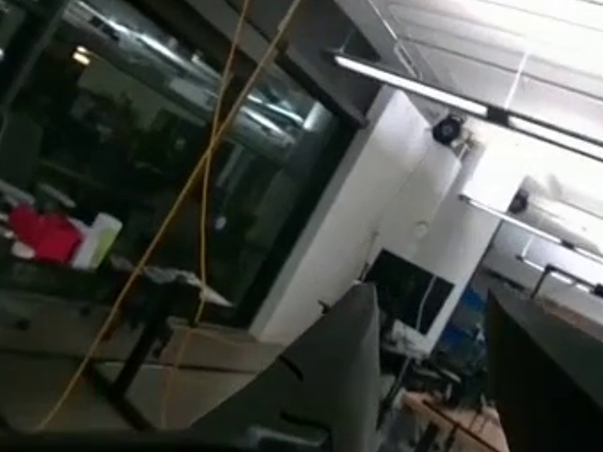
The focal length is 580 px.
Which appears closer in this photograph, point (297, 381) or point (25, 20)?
point (297, 381)

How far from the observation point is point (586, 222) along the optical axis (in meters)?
4.934

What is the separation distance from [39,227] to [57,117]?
5.095 feet

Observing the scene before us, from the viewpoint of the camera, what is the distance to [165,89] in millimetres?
4010

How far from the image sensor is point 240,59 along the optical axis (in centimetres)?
422.5

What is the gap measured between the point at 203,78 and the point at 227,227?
1321 mm

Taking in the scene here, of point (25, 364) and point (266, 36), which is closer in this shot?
point (25, 364)

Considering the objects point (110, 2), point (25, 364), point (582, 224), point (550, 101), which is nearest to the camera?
point (25, 364)

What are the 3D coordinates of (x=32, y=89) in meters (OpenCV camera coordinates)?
(-1.528, -0.792, 3.529)

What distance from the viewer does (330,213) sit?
5.335 meters

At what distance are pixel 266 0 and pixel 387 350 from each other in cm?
263.8

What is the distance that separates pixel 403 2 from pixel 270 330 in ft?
10.158

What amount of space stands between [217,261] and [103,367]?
62.52 inches

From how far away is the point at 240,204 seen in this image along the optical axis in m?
4.945

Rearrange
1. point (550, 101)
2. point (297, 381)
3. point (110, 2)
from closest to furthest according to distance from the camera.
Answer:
point (297, 381), point (110, 2), point (550, 101)

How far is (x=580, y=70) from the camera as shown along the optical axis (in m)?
3.496

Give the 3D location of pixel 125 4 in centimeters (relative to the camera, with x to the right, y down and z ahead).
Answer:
(-106.8, -136.8, 367.1)

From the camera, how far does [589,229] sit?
16.159ft

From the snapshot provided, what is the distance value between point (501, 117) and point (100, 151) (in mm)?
2507

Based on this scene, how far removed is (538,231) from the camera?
5.078 meters

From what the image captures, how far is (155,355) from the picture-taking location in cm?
405.2

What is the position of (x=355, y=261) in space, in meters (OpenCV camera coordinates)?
(0.543, 0.341, 5.566)

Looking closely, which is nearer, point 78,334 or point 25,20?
point 25,20
